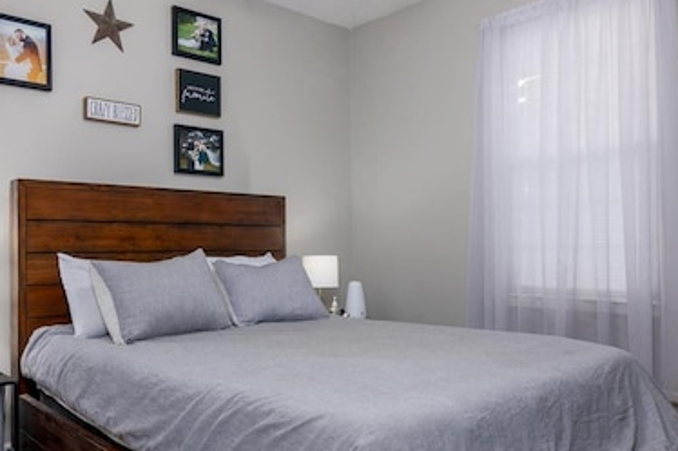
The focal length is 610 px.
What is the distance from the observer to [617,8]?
3.45m

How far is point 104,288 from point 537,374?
1790 mm

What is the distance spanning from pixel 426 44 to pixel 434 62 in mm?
152

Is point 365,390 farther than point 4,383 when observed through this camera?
No

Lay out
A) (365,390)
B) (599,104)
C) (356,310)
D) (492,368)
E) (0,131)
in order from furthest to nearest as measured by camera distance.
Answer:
(356,310), (599,104), (0,131), (492,368), (365,390)

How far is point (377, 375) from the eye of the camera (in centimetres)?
178

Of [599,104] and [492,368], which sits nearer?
[492,368]

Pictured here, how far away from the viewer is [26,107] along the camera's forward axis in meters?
3.03

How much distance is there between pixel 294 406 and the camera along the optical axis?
58.2 inches

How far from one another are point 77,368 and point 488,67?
2.98 metres

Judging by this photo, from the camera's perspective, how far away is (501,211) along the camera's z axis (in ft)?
12.6

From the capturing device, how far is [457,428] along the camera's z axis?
4.72 ft

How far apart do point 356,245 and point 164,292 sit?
7.56 ft

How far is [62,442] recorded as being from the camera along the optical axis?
2.31m

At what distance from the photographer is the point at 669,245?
3226 mm

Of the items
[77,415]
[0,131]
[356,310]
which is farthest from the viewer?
[356,310]

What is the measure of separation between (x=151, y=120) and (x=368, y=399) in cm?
262

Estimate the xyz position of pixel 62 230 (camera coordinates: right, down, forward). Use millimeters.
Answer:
(-1426, 28, 3000)

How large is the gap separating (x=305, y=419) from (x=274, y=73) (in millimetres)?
3278

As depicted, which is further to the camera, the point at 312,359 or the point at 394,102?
the point at 394,102

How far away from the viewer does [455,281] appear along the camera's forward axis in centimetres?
412

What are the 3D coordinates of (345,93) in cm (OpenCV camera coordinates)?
(3, -103, 482)

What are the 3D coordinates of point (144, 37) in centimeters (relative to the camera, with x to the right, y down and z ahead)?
(-117, -112, 355)
